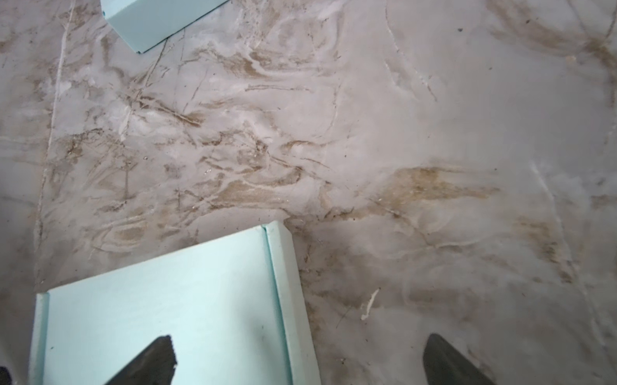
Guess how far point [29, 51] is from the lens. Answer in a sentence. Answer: I'd say 0.306 m.
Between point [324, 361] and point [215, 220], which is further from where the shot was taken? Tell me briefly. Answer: Probably point [215, 220].
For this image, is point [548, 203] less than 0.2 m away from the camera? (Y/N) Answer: Y
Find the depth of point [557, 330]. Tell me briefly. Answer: Approximately 0.129 m.
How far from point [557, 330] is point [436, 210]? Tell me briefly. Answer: Around 0.073 m.
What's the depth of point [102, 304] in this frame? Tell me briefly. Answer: 0.141 m or so.
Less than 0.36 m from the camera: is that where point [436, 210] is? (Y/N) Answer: Y
